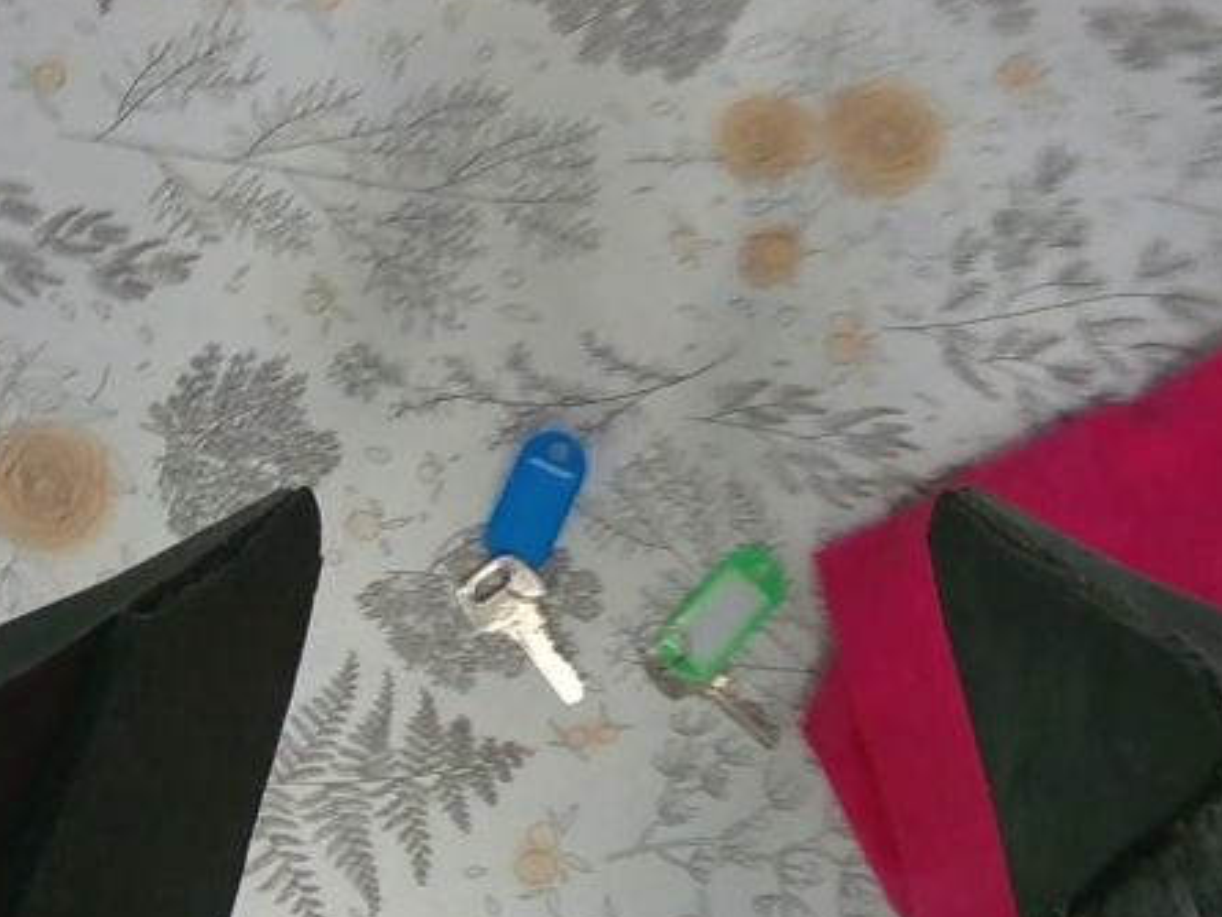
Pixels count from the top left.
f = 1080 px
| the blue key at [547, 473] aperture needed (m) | 0.021 |
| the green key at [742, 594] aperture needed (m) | 0.024 |
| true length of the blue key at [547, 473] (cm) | 4.2 |
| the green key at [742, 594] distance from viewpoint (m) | 0.348 |
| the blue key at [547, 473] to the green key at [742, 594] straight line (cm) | 7.5 |
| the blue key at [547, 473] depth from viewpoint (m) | 0.334 |
